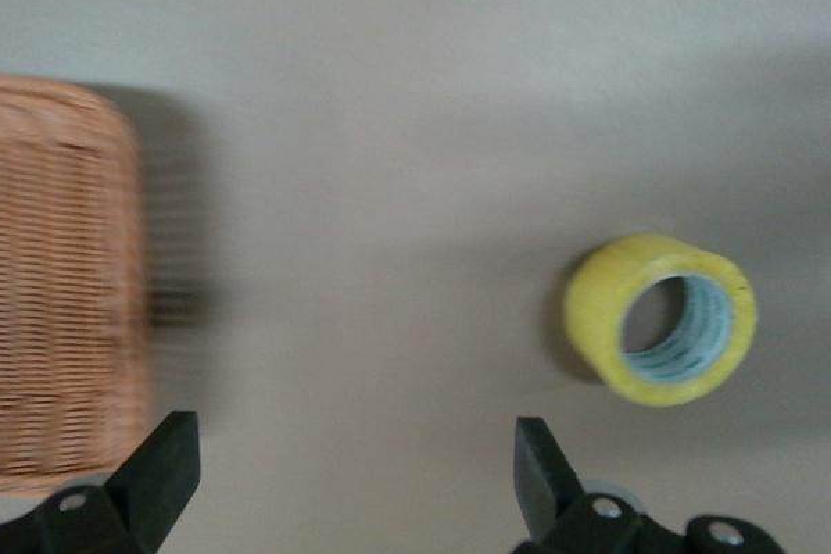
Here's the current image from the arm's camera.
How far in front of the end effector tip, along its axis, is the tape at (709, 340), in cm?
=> 20.2 cm
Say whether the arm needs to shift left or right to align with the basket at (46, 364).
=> Left
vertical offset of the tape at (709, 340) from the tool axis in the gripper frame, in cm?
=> Down: 2.3 cm
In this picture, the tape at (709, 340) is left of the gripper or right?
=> Right
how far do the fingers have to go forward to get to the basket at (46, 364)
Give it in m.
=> 0.194 m
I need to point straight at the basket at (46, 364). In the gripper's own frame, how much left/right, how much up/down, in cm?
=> Left: 22.4 cm, down: 3.8 cm
